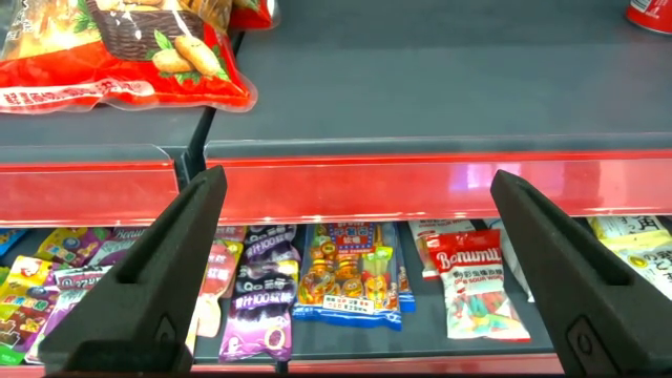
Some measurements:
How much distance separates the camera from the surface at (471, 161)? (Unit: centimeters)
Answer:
The depth is 17.3 cm.
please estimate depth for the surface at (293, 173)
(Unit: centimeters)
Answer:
The surface at (293, 173) sits about 17.6 cm away.
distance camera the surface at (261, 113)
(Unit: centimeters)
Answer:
Its depth is about 19.7 cm.
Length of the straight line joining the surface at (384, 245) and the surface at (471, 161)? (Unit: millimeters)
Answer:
Roughly 337 mm in a straight line.
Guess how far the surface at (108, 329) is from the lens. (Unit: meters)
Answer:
The camera is 0.064 m from the surface at (108, 329).
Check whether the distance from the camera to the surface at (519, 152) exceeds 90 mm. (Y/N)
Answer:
Y
